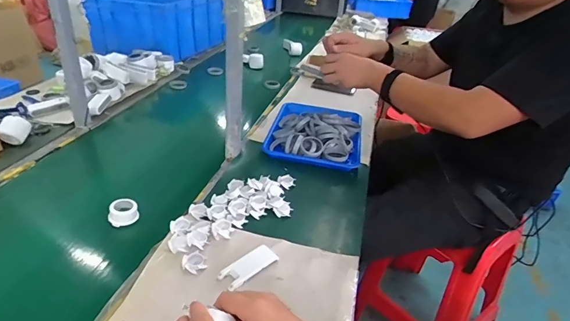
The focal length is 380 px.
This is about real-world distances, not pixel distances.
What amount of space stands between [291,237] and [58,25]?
28.05 inches

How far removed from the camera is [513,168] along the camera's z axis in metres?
0.871

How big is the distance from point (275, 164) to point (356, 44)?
14.06 inches

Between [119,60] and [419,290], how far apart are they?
1.389 meters

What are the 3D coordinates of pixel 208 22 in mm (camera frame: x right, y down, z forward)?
(-326, -586, 1595)

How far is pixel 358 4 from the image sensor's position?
2594mm

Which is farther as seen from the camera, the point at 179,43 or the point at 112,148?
the point at 179,43

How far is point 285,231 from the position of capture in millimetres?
724

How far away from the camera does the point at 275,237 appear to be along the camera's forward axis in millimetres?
710

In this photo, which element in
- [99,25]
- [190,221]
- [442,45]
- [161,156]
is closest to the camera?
[190,221]

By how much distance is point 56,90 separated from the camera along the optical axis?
114.8 cm

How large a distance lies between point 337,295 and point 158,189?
80.3 centimetres

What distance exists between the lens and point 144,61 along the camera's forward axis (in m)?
1.302

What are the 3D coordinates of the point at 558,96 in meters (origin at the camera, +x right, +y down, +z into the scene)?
(0.528, -0.123, 0.735)

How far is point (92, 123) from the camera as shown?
1.021m

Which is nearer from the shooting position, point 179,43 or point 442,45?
point 442,45

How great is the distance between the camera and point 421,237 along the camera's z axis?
91.6cm

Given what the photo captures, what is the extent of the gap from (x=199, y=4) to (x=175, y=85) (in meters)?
0.426

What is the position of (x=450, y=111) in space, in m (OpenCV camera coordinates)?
(0.354, -0.104, 0.809)

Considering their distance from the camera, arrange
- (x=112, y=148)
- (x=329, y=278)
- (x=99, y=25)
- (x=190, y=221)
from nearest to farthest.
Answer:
(x=329, y=278), (x=190, y=221), (x=112, y=148), (x=99, y=25)

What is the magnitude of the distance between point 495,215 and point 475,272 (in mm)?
191

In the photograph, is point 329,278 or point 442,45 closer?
point 329,278

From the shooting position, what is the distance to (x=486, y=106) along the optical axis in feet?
2.520
